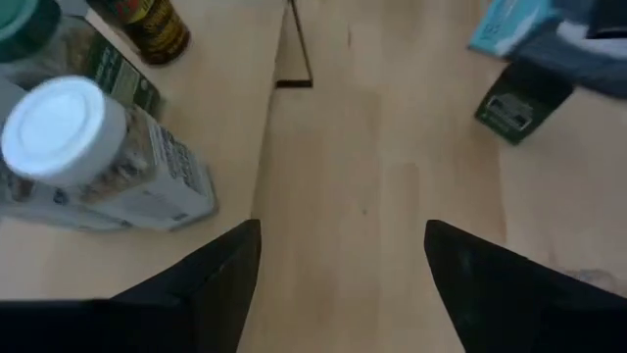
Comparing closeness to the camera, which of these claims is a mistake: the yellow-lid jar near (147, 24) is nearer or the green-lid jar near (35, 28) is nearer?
the yellow-lid jar is nearer
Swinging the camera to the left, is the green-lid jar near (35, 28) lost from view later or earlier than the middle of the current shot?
later
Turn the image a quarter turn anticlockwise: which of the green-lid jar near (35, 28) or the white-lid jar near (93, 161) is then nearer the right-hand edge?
the white-lid jar
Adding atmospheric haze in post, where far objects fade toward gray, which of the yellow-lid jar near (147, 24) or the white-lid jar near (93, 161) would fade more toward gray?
the yellow-lid jar
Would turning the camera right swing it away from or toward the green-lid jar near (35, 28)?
away from
